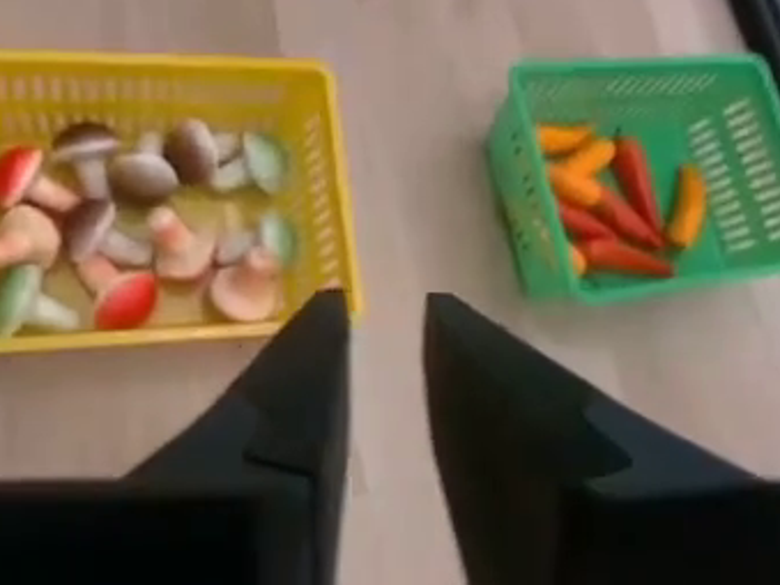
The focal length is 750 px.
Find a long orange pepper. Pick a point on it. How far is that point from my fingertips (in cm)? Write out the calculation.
Where the fingertips would meet: at (392, 326), depth ≈ 10.9 cm
Long orange pepper: at (629, 164), depth ≈ 39.3 cm
Ahead = object depth - fingertip depth = 39.3 - 10.9 = 28.4 cm
Right of the fingertips ≈ 15.3 cm
Down from the fingertips ≈ -3.6 cm
Distance = sqrt(ahead^2 + right^2 + down^2) = sqrt(28.4^2 + 15.3^2 + (-3.6)^2) = 32.5 cm
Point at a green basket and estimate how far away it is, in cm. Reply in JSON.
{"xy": [696, 102], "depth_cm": 40.1}
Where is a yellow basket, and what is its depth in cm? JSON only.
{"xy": [17, 95], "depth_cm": 29.7}
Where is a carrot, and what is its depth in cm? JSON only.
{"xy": [691, 199], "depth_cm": 39.4}
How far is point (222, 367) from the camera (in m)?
0.318
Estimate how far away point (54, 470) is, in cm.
28.8
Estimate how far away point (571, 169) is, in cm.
37.7
